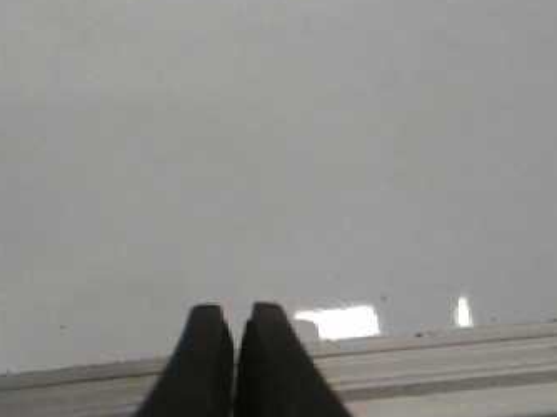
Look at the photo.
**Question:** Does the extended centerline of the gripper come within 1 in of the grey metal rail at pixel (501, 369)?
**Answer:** No

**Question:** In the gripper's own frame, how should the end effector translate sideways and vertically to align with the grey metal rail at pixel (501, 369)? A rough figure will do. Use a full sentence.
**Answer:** The in-plane displacement from the gripper axis to the grey metal rail at pixel (501, 369) amounts to 5 cm right and 3 cm down.

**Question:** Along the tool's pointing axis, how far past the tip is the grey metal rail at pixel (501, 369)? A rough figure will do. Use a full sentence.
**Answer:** Ignoring sideways offset, the grey metal rail at pixel (501, 369) is ahead of the fingertips along the gripper's pointing direction by 4 cm.

